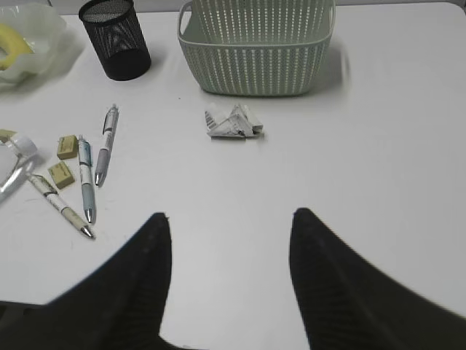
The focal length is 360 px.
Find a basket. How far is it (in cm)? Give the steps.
Pixel: (246, 47)
Endpoints: (182, 48), (326, 48)
Size in pixels = 326 - 182 = 144 px
Physical size: about 18.4 cm
Distance from the camera = focal length * physical size / size in pixels = 360 * 18.4 / 144 = 46.0 cm
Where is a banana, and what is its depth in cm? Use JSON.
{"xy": [13, 44], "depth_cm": 60.4}
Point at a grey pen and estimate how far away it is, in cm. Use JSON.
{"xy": [111, 122], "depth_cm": 50.6}
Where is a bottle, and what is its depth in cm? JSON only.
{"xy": [18, 151], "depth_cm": 46.4}
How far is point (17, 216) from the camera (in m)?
0.425
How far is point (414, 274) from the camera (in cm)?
33.5
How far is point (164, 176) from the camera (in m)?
0.441
